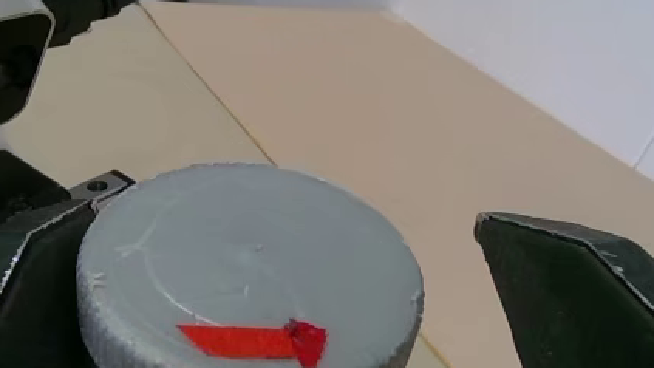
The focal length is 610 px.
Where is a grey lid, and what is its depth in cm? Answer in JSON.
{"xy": [248, 279], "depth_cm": 7.9}
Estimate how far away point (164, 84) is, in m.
0.54
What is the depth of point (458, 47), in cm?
80.8
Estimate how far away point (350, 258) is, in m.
0.09
